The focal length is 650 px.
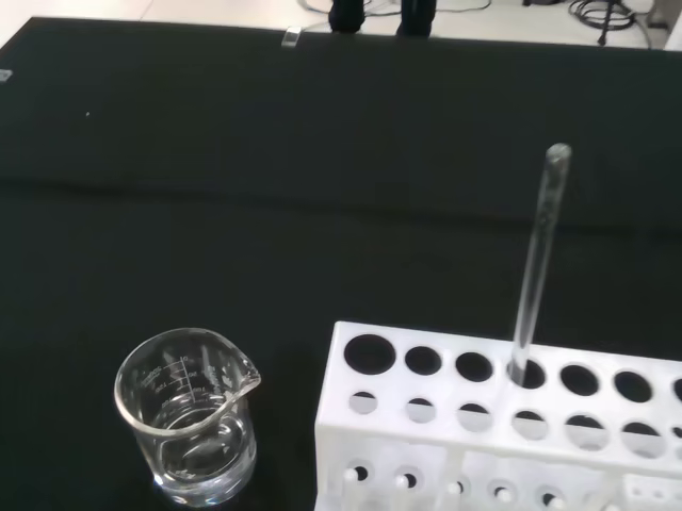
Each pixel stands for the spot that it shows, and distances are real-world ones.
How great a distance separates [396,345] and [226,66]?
0.516 meters

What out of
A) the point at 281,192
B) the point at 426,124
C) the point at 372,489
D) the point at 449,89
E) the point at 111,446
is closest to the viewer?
the point at 372,489

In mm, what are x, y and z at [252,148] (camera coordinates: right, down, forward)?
(-93, -110, 660)

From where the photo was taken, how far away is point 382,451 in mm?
417

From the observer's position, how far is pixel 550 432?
336mm

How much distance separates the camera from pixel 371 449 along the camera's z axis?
0.417 metres

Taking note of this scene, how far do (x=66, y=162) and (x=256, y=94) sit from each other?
0.703 feet

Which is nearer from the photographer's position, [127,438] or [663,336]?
[127,438]

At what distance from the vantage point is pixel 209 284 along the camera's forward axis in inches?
20.77

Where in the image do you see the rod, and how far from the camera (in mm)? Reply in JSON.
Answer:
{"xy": [536, 276], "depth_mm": 293}

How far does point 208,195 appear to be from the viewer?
60.7 centimetres

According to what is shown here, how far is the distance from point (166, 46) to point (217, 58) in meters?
0.072

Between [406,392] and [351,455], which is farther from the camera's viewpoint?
[351,455]

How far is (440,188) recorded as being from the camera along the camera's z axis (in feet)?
2.009

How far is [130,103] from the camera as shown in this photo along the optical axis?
0.718m

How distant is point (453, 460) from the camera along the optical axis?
1.126ft

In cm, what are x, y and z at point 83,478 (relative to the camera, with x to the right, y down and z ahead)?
(-16.3, 14.0, 41.2)

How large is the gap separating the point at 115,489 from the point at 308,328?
170mm
